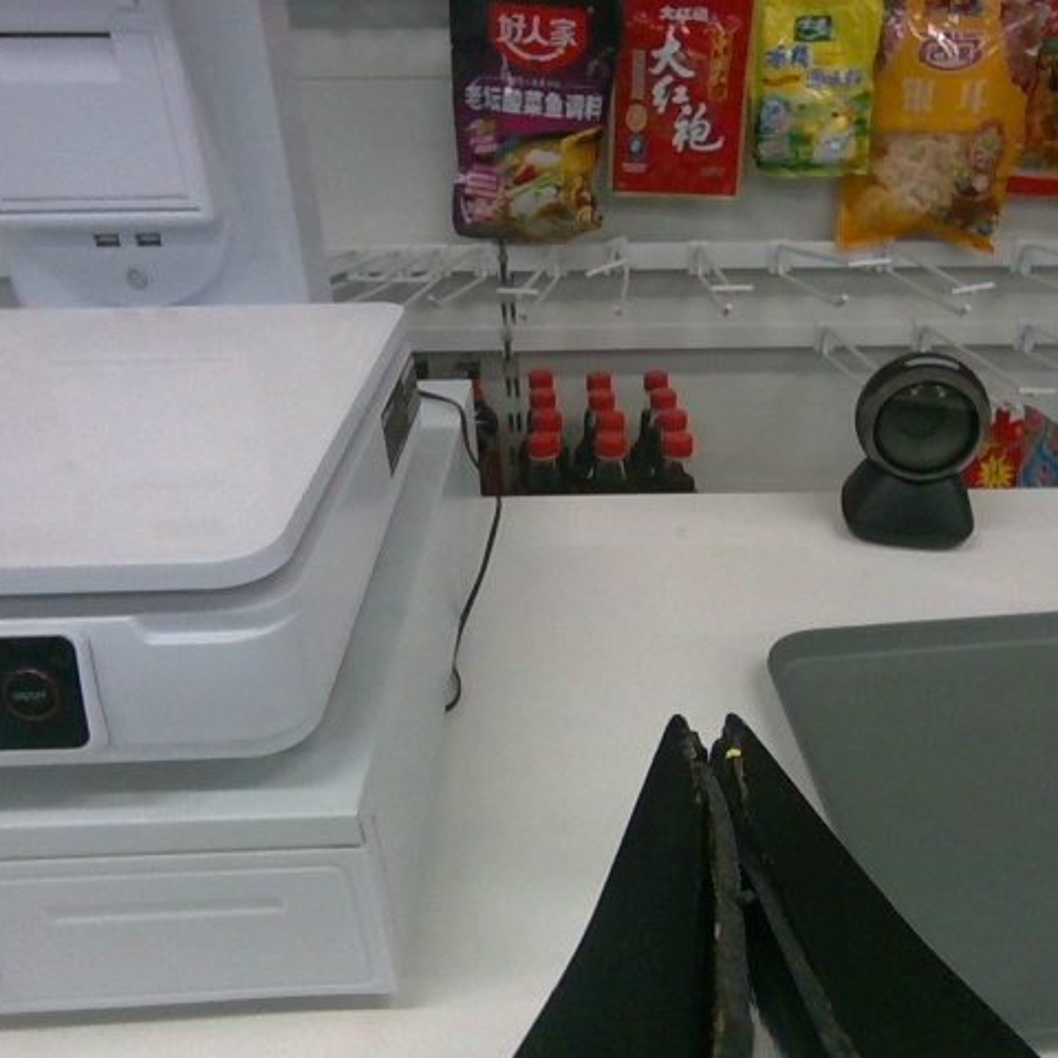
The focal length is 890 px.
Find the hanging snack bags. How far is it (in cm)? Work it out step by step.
Position in the image: (679, 93)
Edge pixels: (613, 92), (743, 100)
Apparent size = sqrt((743 - 613)^2 + (100 - 92)^2) = 130 px
Actual size: about 13.7 cm
Depth = focal length * actual size / apparent size = 890 * 13.7 / 130 = 93.8 cm
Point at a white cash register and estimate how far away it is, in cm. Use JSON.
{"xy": [139, 640], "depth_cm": 25.8}
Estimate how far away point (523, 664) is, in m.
0.524
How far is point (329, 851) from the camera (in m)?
0.290
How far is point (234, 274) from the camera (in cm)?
54.9
